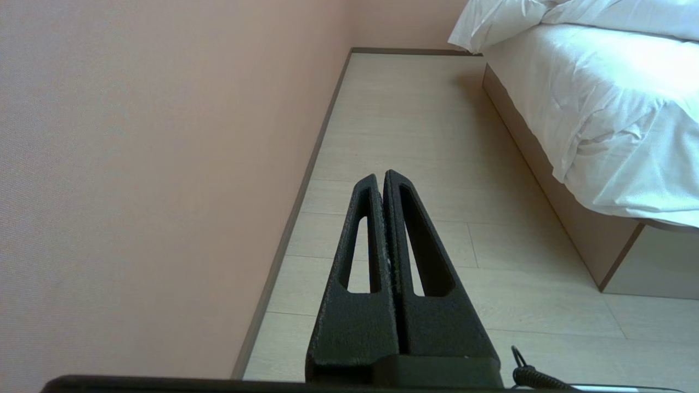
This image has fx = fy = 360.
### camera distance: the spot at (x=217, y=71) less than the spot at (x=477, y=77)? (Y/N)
Y

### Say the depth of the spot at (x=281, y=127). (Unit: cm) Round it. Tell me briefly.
The spot at (x=281, y=127) sits about 96 centimeters away.

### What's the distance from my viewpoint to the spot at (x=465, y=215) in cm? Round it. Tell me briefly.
116 centimeters.

